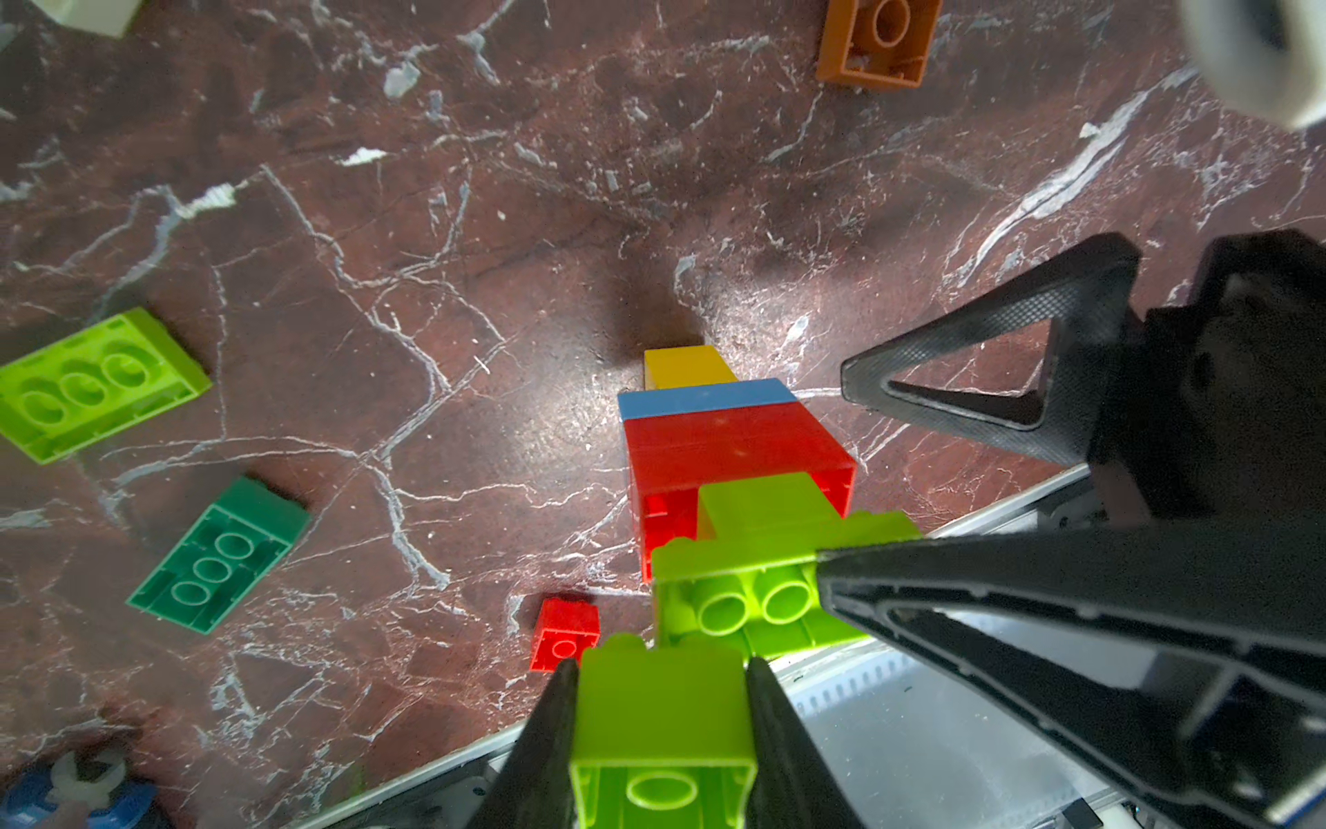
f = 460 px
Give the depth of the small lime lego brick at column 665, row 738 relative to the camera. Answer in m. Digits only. 0.077
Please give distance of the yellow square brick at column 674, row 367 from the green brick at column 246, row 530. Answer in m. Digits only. 0.189
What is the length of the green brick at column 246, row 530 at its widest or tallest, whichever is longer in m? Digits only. 0.069
